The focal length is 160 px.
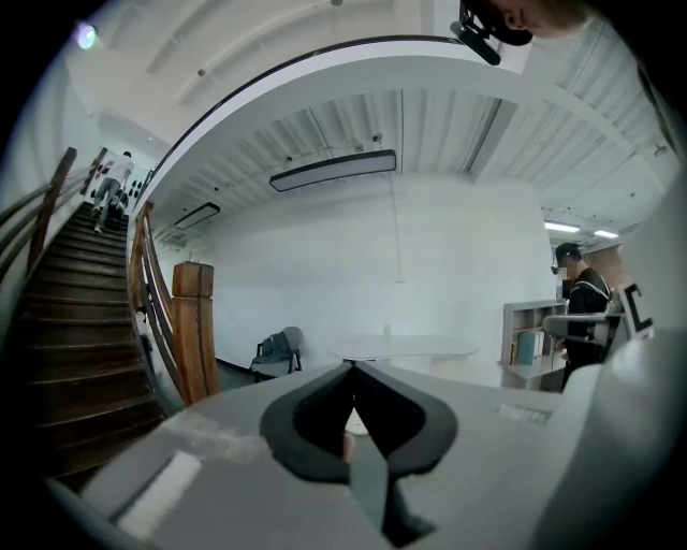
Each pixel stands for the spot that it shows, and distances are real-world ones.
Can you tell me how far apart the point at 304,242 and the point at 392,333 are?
4.592ft

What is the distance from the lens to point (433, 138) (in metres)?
1.10

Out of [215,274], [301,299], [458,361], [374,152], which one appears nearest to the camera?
[458,361]

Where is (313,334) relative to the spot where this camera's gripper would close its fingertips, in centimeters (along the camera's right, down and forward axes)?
(-39.2, 56.6, 159.7)

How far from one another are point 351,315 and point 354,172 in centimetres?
134.4

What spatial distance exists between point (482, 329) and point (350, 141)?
2195 millimetres

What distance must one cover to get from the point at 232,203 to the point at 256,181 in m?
0.77

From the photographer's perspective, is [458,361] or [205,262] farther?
[205,262]

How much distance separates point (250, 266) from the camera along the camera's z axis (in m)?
2.03

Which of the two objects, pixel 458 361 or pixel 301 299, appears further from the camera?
pixel 301 299

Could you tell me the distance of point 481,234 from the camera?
1376mm

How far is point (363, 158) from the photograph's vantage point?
3.554ft

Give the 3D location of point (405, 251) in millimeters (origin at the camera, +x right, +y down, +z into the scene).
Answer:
(565, -267, 1562)

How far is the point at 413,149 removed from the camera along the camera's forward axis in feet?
4.21

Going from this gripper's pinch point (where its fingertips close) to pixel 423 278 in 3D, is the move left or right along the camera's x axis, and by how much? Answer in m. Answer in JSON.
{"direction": "right", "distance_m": 0.716}

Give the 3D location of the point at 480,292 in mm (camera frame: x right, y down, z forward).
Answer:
(1290, 140, 1332)

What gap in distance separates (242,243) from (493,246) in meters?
3.19

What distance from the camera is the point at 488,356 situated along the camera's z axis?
4.036ft

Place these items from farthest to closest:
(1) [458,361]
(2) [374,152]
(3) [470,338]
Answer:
1. (3) [470,338]
2. (2) [374,152]
3. (1) [458,361]

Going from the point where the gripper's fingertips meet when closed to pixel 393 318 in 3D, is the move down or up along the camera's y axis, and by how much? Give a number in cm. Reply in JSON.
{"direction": "down", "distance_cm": 33.8}

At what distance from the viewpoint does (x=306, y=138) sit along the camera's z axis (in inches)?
46.29

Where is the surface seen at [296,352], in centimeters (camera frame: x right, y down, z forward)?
(-50.4, 72.2, 144.7)

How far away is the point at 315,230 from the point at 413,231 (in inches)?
43.28

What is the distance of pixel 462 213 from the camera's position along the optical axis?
4.741 feet

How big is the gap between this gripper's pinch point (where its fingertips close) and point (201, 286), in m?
0.81

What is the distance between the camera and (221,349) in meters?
2.07

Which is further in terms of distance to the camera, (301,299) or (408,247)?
(301,299)
